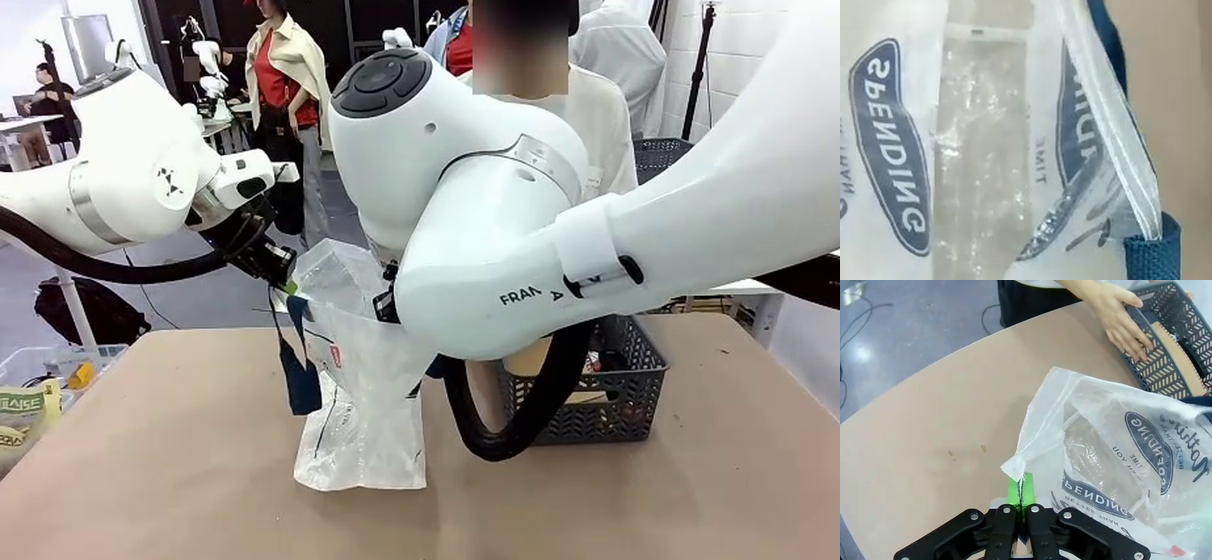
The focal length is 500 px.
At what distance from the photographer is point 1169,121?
0.377 m

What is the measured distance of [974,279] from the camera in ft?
1.071

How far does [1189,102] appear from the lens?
382 millimetres

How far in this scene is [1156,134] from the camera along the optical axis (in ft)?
1.231

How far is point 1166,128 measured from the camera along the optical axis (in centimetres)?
37.6

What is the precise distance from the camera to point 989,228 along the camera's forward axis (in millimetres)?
332

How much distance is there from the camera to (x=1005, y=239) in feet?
1.084
